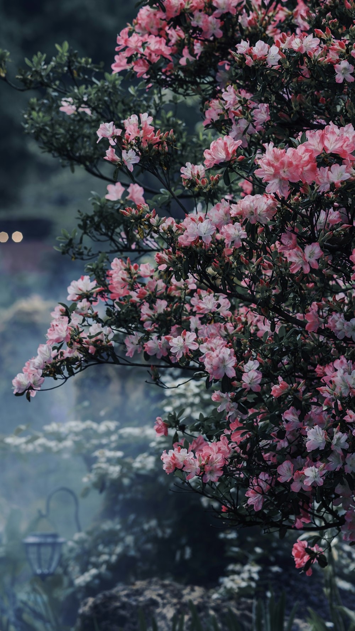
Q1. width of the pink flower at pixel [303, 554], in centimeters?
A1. 5.4 centimeters.

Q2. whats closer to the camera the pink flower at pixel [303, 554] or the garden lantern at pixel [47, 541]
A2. The pink flower.

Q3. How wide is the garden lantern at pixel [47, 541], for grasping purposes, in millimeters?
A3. 114 millimeters.

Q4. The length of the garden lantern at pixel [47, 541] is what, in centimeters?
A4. 30.3 centimeters.

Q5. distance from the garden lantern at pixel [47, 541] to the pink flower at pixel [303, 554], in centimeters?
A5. 130.6 centimeters.

